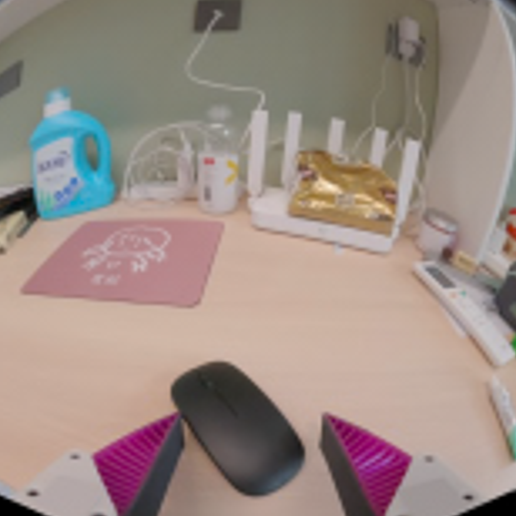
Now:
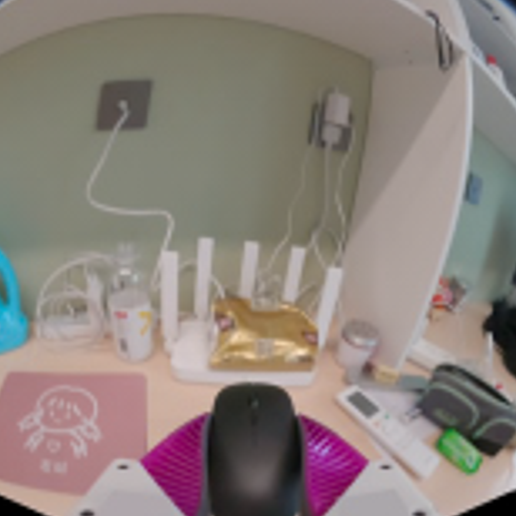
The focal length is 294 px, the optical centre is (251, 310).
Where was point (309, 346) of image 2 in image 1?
[389, 205]
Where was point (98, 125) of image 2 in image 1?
[195, 28]
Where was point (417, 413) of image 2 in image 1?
[493, 308]
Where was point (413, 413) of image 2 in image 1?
[490, 306]
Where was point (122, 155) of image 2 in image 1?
[218, 49]
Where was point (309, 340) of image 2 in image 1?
[389, 198]
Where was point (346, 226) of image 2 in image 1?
[429, 132]
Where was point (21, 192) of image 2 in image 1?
[121, 79]
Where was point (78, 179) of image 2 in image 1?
[177, 67]
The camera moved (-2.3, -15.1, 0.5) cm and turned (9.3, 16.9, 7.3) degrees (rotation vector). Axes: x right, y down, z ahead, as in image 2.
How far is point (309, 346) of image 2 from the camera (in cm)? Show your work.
Match in image 1: (389, 205)
Lens distortion: too large to triangulate
Depth ≈ 41.0 cm
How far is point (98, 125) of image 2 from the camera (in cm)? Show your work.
Match in image 1: (195, 28)
Lens distortion: too large to triangulate
Depth ≈ 35.8 cm
